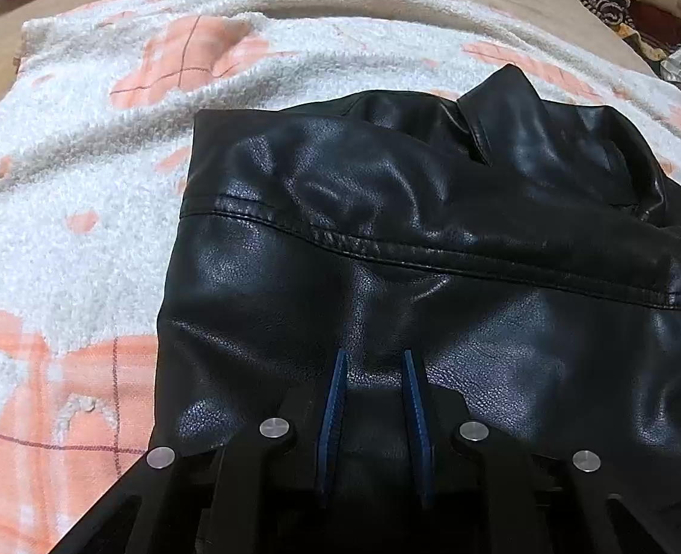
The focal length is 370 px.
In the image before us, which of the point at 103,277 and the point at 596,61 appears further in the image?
the point at 596,61

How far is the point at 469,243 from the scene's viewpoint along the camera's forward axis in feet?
0.466

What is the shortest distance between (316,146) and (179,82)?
0.112 metres

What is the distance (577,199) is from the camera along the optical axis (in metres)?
0.165

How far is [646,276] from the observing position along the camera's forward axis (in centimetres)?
14.9

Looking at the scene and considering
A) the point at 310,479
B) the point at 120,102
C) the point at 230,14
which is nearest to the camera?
the point at 310,479

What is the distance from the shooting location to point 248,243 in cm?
12.9

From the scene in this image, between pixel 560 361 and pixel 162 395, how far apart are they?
5.88 inches

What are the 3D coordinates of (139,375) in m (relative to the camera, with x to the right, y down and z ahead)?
(-0.071, 0.034, 0.114)

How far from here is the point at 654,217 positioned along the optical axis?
0.186 meters

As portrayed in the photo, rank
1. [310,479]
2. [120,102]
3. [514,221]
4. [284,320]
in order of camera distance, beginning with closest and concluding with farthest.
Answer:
1. [310,479]
2. [284,320]
3. [514,221]
4. [120,102]

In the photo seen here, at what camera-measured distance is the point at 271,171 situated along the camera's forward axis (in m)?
0.146

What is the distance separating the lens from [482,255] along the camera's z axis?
143 millimetres

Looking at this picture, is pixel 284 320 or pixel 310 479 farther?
pixel 284 320

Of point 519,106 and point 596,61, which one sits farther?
point 596,61

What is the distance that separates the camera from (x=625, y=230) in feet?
0.511

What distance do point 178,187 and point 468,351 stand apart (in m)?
0.142

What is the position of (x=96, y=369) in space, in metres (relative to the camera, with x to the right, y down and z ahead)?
(-0.090, 0.033, 0.111)

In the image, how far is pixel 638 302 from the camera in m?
0.149

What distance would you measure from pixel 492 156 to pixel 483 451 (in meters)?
0.170

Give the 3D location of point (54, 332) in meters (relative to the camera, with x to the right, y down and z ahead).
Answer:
(-0.114, 0.022, 0.113)

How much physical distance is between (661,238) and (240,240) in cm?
23.0
